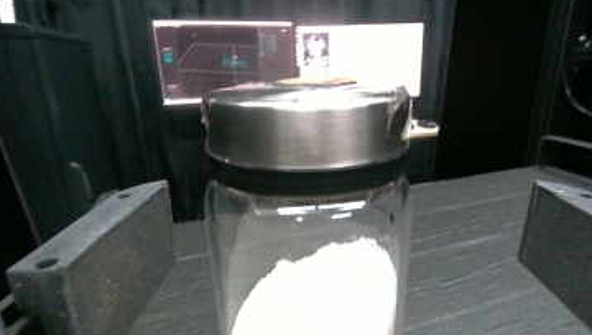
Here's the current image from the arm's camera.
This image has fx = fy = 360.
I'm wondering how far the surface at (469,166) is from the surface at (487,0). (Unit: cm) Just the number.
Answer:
73
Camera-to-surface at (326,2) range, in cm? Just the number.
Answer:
208
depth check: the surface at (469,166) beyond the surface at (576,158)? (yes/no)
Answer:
yes
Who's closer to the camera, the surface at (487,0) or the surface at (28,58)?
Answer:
surface at (28,58)
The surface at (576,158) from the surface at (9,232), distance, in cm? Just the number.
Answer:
195
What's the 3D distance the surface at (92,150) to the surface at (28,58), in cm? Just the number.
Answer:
54
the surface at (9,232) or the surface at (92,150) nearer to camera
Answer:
surface at (9,232)
